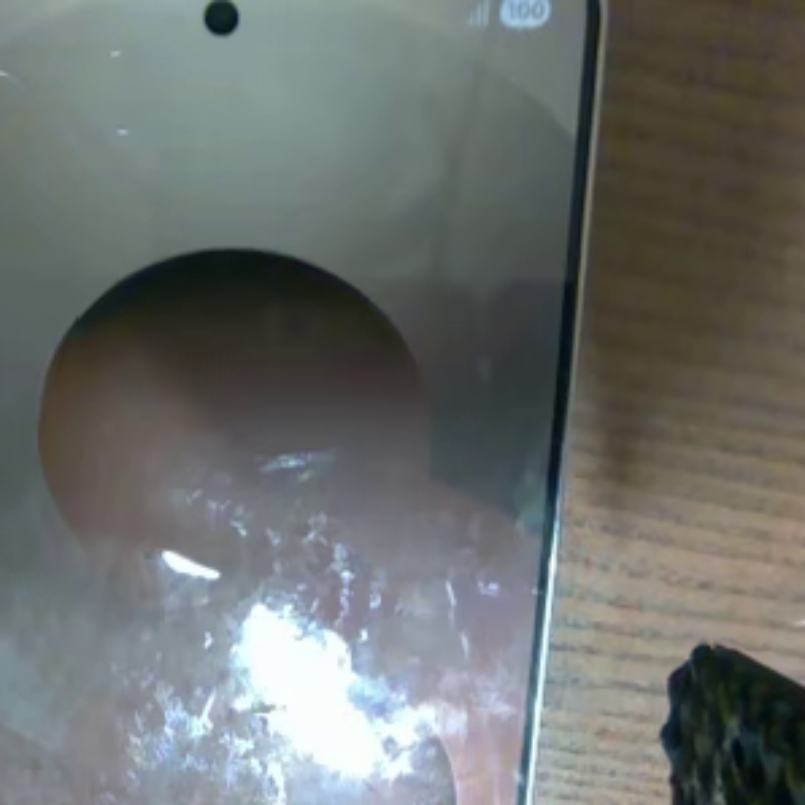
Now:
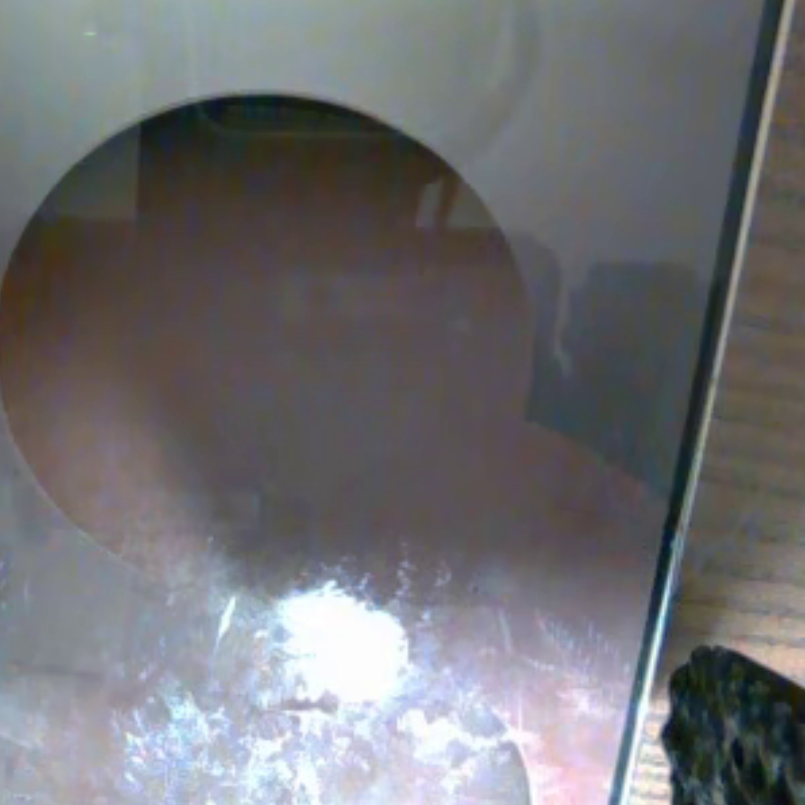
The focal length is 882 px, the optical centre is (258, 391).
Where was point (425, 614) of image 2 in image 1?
[362, 631]
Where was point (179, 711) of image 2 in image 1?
[172, 715]
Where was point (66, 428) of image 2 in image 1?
[83, 487]
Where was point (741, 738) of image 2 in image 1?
on the gripper
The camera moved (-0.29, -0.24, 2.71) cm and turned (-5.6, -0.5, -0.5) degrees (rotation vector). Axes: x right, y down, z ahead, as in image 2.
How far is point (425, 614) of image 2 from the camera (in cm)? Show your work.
In image 1: (362, 631)
Lens distortion: small
Without the rotation = (362, 631) rotated by (5.6, 0.5, 0.5) degrees = (366, 542)
Disparity in y = 542 - 614 = -72 px
Pixels from centre = 542 - 391 = 151 px
Depth = (focal length * move down - pixels from centre * move ahead) / disparity = (882 * (-0.24) - 151 * 2.71) / (-72) = (-211.68 - 409.21) / (-72) = -620.89 / (-72) = 8.6 cm
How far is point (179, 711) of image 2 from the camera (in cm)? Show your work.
In image 1: (172, 715)
Lens distortion: small
Without the rotation = (172, 715) rotated by (5.6, 0.5, 0.5) degrees = (180, 619)
Disparity in y = 619 - 711 = -92 px
Pixels from centre = 619 - 391 = 228 px
Depth = (focal length * move down - pixels from centre * move ahead) / disparity = (882 * (-0.24) - 228 * 2.71) / (-92) = (-211.68 - 617.88) / (-92) = -829.56 / (-92) = 9.0 cm
